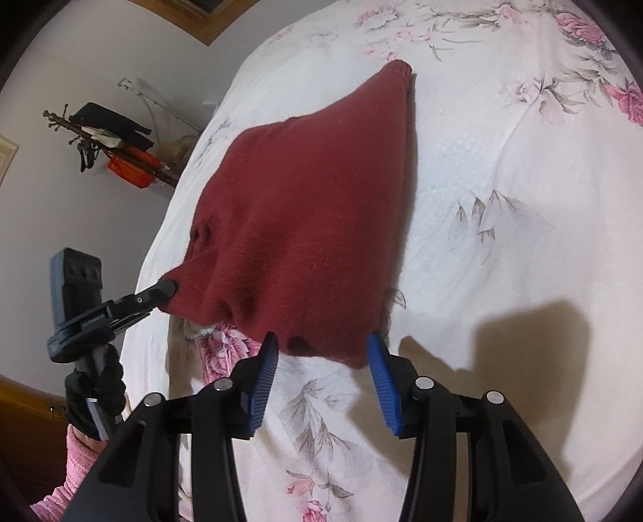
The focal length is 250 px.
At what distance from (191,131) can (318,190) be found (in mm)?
2537

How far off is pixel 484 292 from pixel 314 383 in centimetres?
13.3

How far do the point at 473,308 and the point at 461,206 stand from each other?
7.1cm

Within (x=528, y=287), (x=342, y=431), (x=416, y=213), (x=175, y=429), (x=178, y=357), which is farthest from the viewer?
(x=178, y=357)

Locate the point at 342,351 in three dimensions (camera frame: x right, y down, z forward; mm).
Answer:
(13, 48, 146)

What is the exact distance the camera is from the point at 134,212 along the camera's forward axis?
1526 millimetres

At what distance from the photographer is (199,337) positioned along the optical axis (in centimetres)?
26.1

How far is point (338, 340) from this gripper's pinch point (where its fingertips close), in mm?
17

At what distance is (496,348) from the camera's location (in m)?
0.104

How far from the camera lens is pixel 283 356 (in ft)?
0.641

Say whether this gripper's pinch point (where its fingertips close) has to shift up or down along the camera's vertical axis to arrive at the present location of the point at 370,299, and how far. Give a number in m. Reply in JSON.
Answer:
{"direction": "up", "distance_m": 0.021}

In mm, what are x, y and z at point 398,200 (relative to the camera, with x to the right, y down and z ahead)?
(53, -51, 161)

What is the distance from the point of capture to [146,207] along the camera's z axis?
1602 mm

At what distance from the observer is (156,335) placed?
36.4 cm

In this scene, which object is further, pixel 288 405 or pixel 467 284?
pixel 288 405

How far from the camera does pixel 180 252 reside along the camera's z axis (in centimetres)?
39.9

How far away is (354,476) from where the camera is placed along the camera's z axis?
120 millimetres

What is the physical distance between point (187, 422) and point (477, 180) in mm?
215

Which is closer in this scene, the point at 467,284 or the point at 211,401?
the point at 211,401

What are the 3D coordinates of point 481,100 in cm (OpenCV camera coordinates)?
(16.0, -17.3, 16.2)

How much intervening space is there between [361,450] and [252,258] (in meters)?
0.151

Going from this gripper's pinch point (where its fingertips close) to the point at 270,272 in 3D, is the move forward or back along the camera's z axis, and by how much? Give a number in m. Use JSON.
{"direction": "forward", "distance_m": 0.036}

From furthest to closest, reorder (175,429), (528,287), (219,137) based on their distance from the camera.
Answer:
(219,137) > (528,287) > (175,429)

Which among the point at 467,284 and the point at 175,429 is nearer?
the point at 175,429

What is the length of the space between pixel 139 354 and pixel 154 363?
0.125m

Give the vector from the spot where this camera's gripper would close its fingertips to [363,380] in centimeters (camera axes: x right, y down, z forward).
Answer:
(2.6, 3.4, 2.2)

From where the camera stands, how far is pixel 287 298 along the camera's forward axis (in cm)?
14.9
